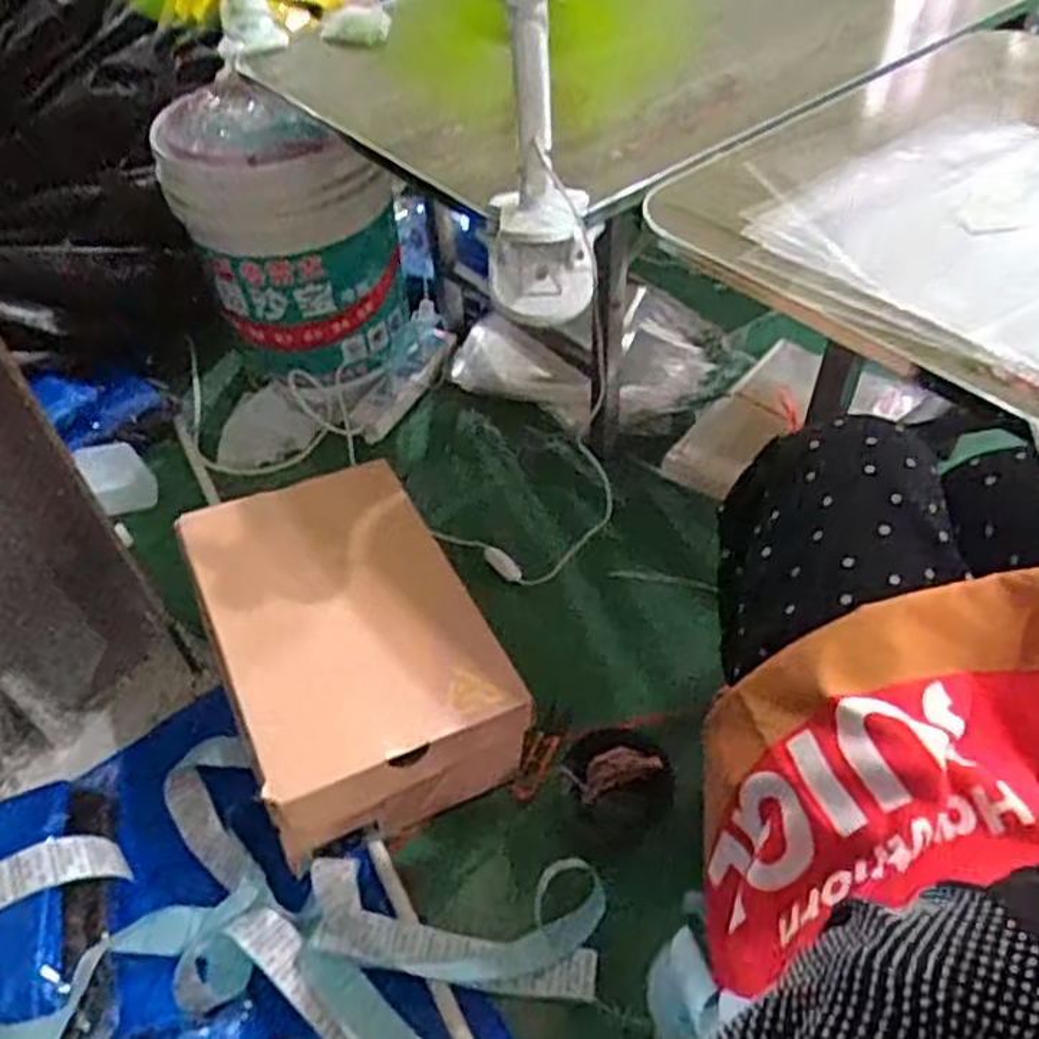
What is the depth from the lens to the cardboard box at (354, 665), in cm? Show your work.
Edge pixels: (300, 481), (421, 825)
Actual size across the line of sight ≈ 38.1 cm
Size in pixels = √((421 − 300)² + (825 − 481)²) = 365 px
Focal length ≈ 880 px
Distance = focal length × actual size ÷ size in pixels = 880 × 38.1 ÷ 365 = 91.9 cm
